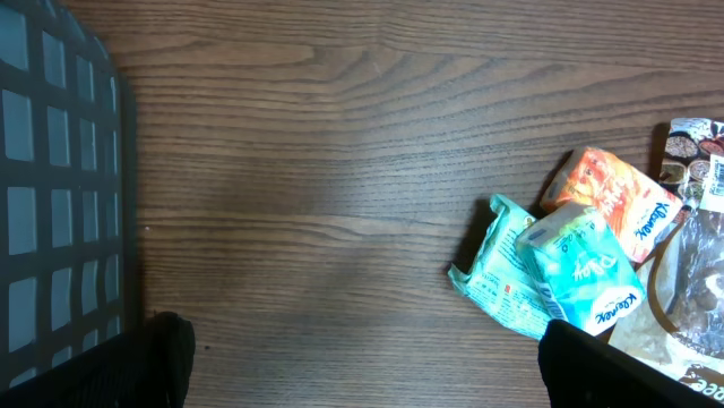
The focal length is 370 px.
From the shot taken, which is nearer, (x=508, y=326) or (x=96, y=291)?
(x=96, y=291)

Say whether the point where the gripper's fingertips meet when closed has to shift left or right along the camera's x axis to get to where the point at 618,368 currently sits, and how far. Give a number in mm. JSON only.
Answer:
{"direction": "right", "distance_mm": 49}

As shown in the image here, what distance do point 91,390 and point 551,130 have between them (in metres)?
0.297

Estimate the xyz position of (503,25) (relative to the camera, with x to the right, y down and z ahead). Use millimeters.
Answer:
(105, -134, 273)

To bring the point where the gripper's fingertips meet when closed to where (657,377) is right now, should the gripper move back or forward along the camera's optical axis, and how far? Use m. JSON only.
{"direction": "back", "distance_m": 0.031}

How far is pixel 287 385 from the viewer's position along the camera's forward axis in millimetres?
267

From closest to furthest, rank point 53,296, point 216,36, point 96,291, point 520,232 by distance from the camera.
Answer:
point 53,296 < point 96,291 < point 520,232 < point 216,36

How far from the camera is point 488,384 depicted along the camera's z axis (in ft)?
0.898

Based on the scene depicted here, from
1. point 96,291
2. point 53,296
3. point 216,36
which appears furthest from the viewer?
point 216,36

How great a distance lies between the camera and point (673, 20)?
0.279 metres

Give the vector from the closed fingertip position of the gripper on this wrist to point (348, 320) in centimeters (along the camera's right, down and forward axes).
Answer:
(-1.0, 5.0, 17.3)

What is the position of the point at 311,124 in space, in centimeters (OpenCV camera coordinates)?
(-3.8, -5.9, 26.7)

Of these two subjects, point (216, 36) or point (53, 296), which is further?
point (216, 36)

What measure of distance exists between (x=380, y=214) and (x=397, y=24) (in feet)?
0.460

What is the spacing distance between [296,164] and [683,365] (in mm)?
295

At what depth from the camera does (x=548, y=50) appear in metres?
0.274

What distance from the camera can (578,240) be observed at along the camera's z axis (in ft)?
0.718

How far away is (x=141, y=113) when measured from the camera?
10.28 inches

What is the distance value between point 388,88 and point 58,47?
189 mm

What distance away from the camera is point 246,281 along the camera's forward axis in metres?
0.265

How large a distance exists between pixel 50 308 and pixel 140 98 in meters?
0.163

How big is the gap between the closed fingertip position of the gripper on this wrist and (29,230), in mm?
143

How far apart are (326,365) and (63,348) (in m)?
0.159

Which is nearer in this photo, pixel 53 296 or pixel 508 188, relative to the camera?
pixel 53 296

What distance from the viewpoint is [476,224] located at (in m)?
0.273

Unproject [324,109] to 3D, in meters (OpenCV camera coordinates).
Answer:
(-0.029, -0.069, 0.267)

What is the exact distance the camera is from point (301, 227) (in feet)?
0.874
